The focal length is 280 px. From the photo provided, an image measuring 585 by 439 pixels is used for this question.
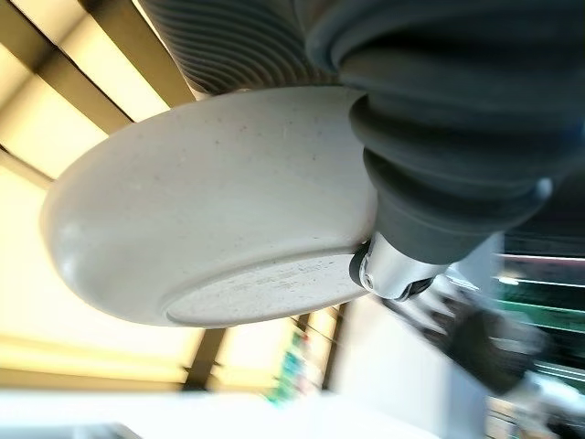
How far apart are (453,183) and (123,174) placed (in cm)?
10.0

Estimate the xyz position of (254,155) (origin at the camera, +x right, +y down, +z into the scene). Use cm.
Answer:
(-1.4, -2.6, 9.3)

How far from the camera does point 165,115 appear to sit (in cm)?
9.3

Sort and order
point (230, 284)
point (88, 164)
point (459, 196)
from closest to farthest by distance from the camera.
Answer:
point (459, 196) → point (88, 164) → point (230, 284)

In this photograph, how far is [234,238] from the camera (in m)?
0.105

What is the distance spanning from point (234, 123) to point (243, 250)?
43 millimetres

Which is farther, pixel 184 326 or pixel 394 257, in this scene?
pixel 184 326

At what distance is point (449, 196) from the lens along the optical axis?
7.2cm

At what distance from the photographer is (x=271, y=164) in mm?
93

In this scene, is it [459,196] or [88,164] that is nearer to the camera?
[459,196]

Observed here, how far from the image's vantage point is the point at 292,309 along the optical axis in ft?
0.773

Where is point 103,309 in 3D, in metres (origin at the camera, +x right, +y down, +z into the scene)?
(-0.084, 0.032, 0.123)

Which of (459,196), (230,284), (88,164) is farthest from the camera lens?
(230,284)

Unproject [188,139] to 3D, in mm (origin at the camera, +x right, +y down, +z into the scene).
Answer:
(-36, -31, 93)

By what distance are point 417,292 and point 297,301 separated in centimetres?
9.9

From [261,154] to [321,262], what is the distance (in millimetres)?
70

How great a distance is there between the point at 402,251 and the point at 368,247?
0.022 m

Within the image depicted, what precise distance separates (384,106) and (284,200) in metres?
0.046

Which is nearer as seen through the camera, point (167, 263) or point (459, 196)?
point (459, 196)

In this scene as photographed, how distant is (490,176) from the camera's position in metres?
0.058

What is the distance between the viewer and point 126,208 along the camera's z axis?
0.326 ft

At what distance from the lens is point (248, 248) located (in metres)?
0.105

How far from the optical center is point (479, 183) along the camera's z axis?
61 mm
